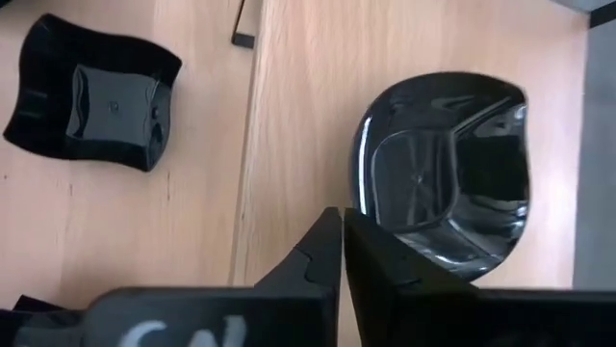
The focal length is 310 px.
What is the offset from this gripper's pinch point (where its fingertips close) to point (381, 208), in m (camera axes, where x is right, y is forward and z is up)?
(0.017, 0.010, 0.005)

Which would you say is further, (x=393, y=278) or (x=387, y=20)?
(x=387, y=20)

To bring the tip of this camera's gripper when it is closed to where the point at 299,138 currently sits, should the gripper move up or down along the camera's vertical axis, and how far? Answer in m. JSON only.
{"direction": "up", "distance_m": 0.033}

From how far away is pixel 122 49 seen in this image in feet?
0.712

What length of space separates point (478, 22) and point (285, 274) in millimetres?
170

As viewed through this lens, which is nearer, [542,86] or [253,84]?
[253,84]

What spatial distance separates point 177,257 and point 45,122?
13.0 cm

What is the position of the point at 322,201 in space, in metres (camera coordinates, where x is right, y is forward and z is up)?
(0.006, 0.134, -0.012)

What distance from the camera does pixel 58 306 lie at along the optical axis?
0.220m

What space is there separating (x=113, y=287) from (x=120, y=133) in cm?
11.6

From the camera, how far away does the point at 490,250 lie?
0.123 metres

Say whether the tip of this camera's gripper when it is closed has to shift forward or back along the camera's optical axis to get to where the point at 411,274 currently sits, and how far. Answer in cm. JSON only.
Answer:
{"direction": "back", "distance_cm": 4.7}

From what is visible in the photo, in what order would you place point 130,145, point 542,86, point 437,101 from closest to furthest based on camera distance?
point 437,101 < point 542,86 < point 130,145

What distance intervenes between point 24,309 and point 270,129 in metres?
0.224

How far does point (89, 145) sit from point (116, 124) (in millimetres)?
22

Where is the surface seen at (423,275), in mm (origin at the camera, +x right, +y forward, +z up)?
(23, 62, -20)

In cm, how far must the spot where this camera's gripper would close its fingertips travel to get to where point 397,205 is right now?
2.7

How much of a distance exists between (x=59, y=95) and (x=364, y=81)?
206 millimetres

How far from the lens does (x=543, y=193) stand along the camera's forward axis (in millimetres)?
177

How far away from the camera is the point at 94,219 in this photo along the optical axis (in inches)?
9.09

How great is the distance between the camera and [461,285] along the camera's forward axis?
0.194ft

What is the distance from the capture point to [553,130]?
0.179m

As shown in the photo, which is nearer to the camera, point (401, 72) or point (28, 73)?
point (401, 72)

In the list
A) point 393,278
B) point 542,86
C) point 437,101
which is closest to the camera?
point 393,278

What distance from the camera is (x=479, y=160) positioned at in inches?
4.97

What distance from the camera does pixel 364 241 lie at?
78mm

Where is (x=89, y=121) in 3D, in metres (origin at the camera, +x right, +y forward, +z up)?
(-0.153, 0.217, 0.036)
